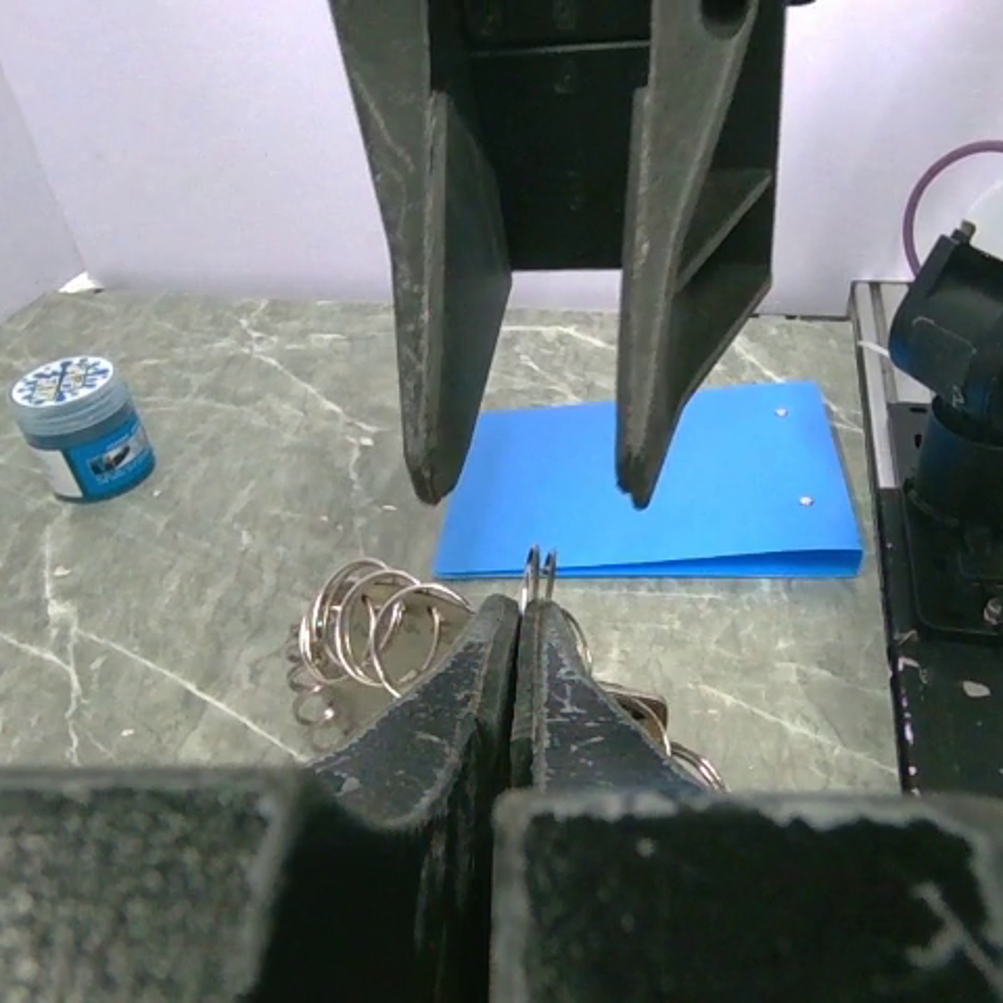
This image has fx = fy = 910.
Suppose the small blue jar at (74, 412) gets nudged to the right in the picture; would it end up more centred?
Answer:
yes
To slide the small blue jar at (74, 412) to the horizontal centre of the photo, which way should it move, right or left?
Answer:
right
